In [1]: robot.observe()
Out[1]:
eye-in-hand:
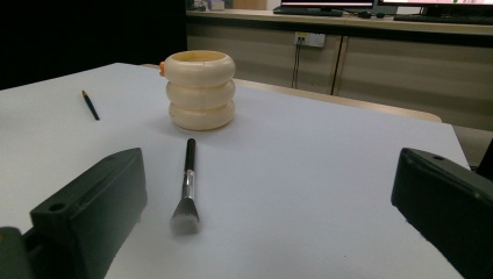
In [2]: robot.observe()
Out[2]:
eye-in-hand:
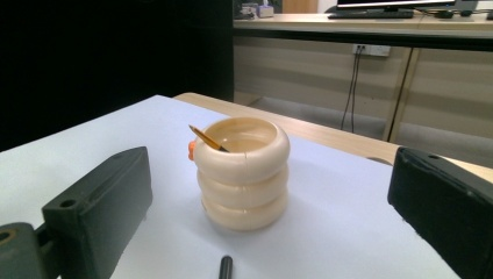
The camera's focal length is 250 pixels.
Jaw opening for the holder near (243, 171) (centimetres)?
9.5 cm

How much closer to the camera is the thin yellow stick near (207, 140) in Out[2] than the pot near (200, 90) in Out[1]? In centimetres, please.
8.9 cm

